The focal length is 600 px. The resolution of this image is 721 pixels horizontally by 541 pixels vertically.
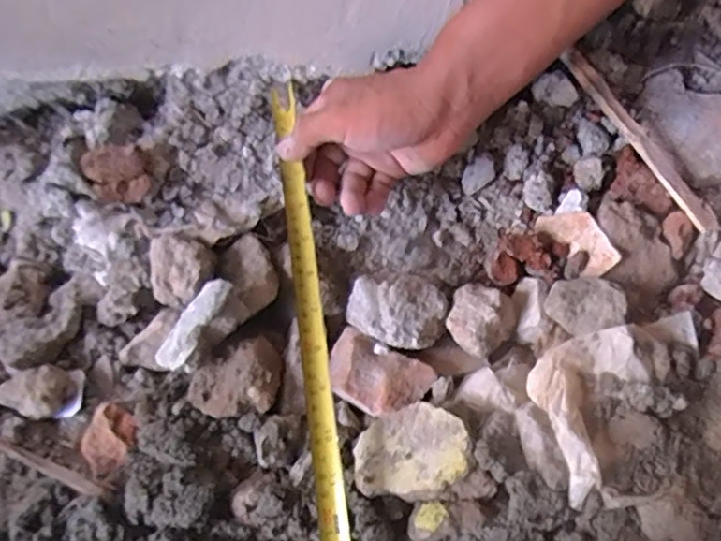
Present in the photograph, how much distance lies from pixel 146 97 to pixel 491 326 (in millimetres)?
313

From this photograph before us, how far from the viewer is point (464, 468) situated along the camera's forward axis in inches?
13.60

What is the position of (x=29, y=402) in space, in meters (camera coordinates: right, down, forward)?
(-0.212, 0.087, 0.398)

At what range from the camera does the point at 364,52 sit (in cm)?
42.9

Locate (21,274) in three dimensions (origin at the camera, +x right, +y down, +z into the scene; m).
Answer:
(-0.233, 0.005, 0.433)

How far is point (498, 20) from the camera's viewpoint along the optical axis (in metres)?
0.36

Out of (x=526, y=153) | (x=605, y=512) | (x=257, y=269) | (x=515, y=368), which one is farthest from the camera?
(x=526, y=153)

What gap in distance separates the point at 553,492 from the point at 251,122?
34.1 cm

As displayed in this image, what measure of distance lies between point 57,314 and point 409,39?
12.03 inches

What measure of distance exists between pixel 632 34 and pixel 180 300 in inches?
16.36

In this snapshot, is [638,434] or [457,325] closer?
[638,434]

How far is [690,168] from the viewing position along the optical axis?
17.42 inches

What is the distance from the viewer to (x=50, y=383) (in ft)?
1.32

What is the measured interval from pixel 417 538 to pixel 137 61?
0.36 m

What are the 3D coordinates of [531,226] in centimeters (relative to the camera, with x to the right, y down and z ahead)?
(13.1, -3.2, 45.5)

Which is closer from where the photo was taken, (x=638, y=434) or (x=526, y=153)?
(x=638, y=434)

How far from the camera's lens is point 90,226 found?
43.7 cm

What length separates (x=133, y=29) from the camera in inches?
15.75

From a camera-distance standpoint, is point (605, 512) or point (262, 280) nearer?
point (605, 512)

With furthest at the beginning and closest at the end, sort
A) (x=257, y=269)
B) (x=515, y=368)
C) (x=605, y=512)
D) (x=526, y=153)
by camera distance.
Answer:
(x=526, y=153), (x=257, y=269), (x=515, y=368), (x=605, y=512)

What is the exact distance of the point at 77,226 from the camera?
1.446 ft

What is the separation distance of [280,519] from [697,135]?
0.41 metres

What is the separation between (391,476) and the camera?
35.5cm
